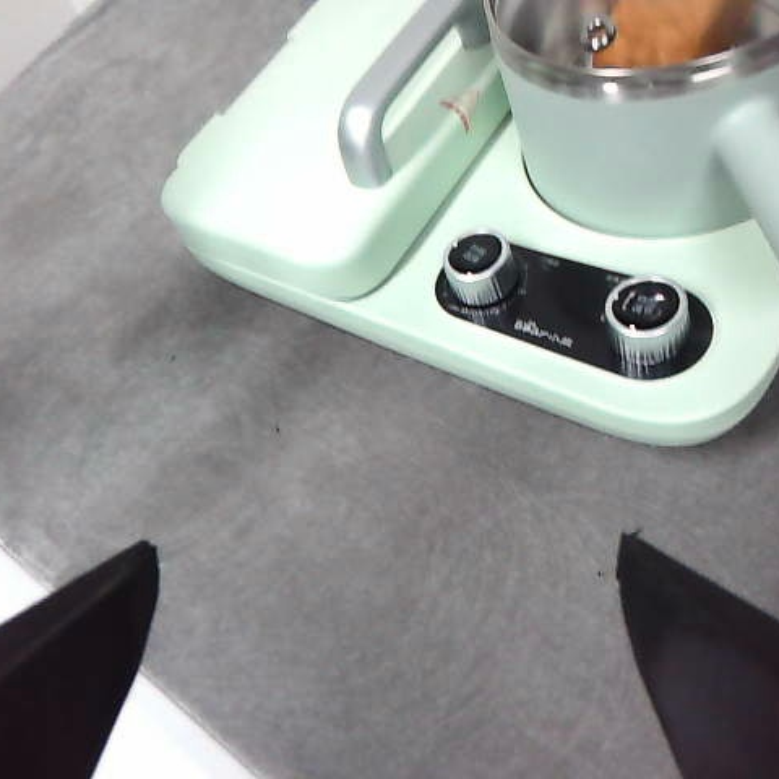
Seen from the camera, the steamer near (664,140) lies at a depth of 29.9 cm.
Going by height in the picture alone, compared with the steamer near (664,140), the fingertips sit lower.
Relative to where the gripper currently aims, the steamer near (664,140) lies 11.3 cm to the right and 5.8 cm up.
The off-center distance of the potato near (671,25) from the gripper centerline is 11.8 cm to the right.
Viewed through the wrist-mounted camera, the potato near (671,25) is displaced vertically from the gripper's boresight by 10.2 cm up.
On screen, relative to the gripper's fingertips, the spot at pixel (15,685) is lower.
